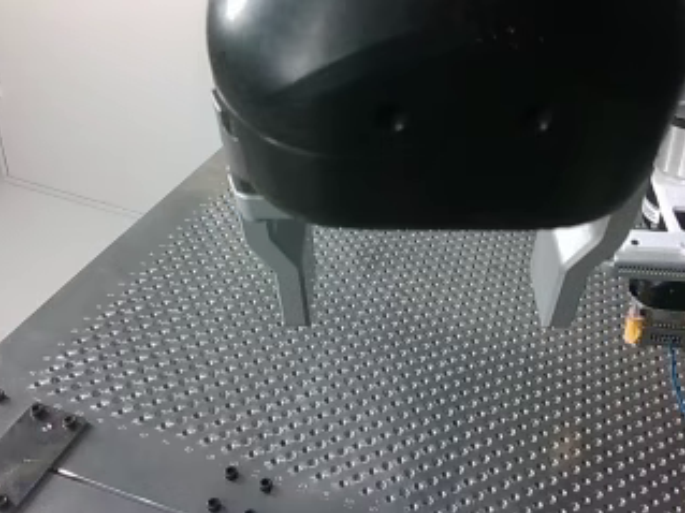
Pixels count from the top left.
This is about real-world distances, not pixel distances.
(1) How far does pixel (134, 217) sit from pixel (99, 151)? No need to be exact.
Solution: About 0.2 m.
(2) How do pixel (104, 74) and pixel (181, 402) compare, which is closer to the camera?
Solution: Pixel (181, 402).
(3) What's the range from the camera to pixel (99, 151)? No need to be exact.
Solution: About 1.9 m.
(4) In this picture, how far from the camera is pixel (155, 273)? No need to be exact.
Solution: About 0.7 m.
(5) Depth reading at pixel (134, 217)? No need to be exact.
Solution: About 2.0 m.
